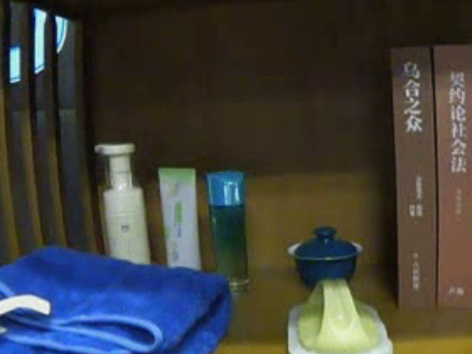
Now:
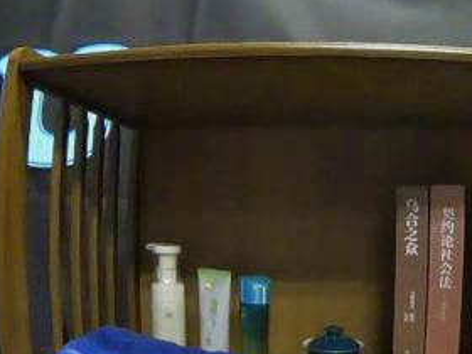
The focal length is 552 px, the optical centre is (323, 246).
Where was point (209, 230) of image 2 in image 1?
[171, 125]
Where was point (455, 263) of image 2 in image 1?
[470, 141]
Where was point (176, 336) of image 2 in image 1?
[135, 252]
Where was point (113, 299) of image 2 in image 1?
[61, 217]
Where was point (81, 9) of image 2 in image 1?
out of view
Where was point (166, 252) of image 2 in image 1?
[116, 152]
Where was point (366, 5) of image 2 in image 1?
out of view
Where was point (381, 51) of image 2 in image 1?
out of view
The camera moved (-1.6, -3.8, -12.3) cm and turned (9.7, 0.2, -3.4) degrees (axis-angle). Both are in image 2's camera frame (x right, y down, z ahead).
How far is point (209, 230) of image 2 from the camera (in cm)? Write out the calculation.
Match in image 1: (171, 125)
Lens distortion: too large to triangulate
Depth ≈ 77.3 cm
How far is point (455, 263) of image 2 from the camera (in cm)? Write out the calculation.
Match in image 1: (470, 141)
Lens distortion: too large to triangulate
Depth ≈ 60.3 cm
